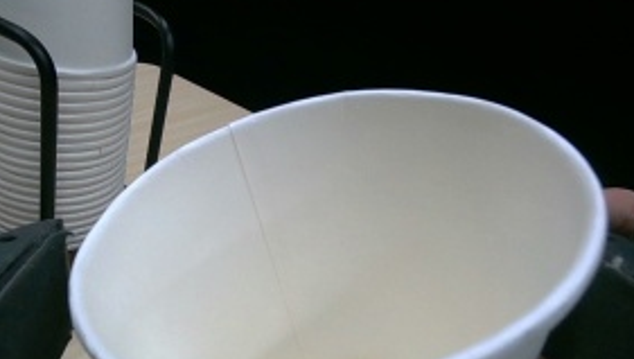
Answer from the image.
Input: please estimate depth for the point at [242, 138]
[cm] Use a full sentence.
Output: In this image, the depth of the point at [242, 138] is roughly 10 centimeters.
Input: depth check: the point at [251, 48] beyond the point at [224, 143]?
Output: yes
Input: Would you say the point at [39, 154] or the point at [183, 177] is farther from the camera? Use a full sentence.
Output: Seen from the camera, of the point at [39, 154] and the point at [183, 177] the further one is the point at [39, 154].
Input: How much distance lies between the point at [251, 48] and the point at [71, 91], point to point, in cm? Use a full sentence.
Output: Taking depth into account, the point at [251, 48] and the point at [71, 91] are 73 centimeters apart.
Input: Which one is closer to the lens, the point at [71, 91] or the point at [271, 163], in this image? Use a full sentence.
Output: Of the point at [271, 163] and the point at [71, 91], the one nearer the lens is the point at [271, 163].
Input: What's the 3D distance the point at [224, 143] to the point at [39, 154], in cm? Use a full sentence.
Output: As the crow flies, the point at [224, 143] to the point at [39, 154] is 15 centimeters.
